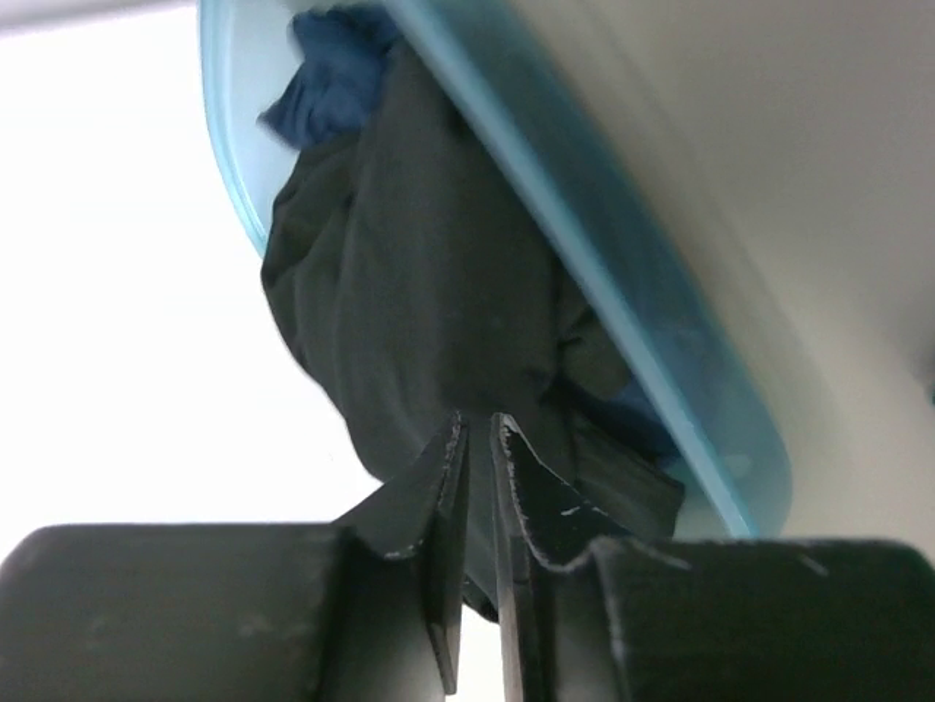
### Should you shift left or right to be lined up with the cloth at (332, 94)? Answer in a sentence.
To center on the cloth at (332, 94), the arm must translate left.

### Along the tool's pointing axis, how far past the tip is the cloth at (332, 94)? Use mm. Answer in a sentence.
The forward distance from the fingertips along the gripper's pointing direction to the cloth at (332, 94) is 191 millimetres.

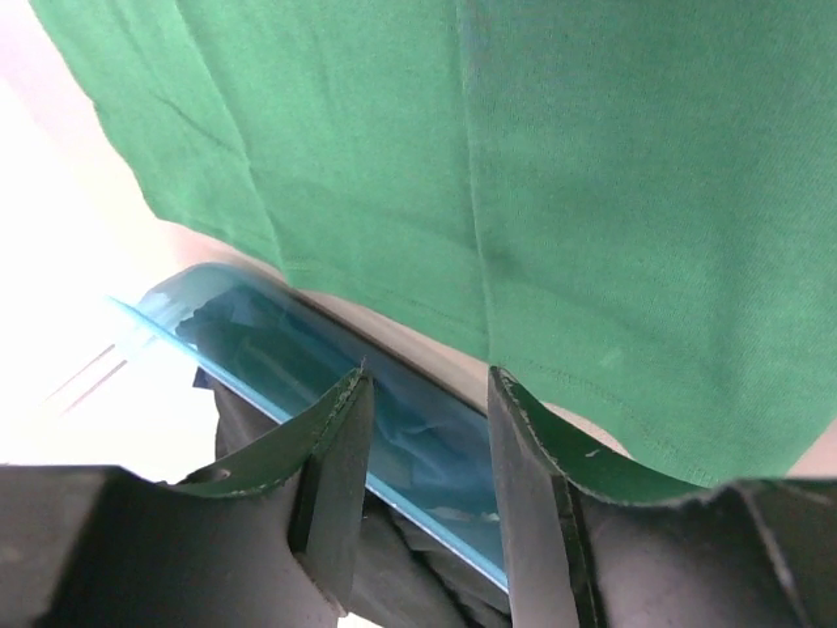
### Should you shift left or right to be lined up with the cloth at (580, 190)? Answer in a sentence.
To center on the cloth at (580, 190), the arm must translate right.

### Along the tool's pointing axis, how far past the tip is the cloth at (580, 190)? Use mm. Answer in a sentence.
The forward distance from the fingertips along the gripper's pointing direction to the cloth at (580, 190) is 38 millimetres.

